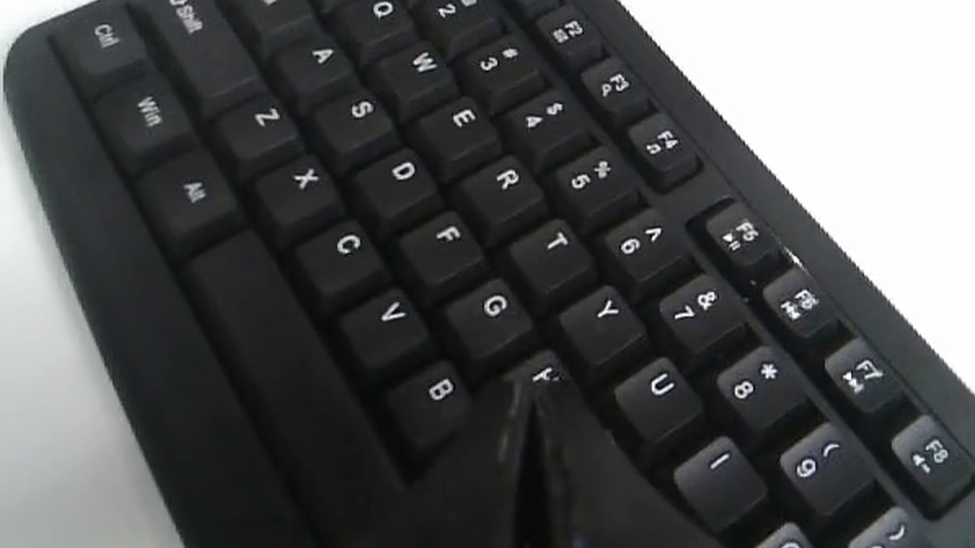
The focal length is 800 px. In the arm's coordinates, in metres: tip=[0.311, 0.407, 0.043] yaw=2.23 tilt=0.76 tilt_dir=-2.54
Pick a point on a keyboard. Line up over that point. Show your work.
Keyboard: at (366, 165)
Spot straight below the gripper: (514, 504)
Error right in the image ~ -0.034 m
Error up in the image ~ 0.073 m
Image right, in the arm's axes = (cos(yaw), sin(yaw)) = (cos(2.23), sin(2.23)) = (-0.612, 0.790)
Image up, in the arm's axes = (-sin(yaw), cos(yaw)) = (-0.790, -0.612)
Move = error right * image right + error up * image up = -0.034 * (-0.612, 0.790) + 0.073 * (-0.790, -0.612) = (-0.037, -0.072) m
New position = tip + move = (0.311, 0.407) + (-0.037, -0.072) = (0.274, 0.335) m
Length of the move = sqrt((-0.037)**2 + (-0.072)**2) = 0.081 m
Lined up already (within 0.02 m)? 0.081 >= 0.02, so no
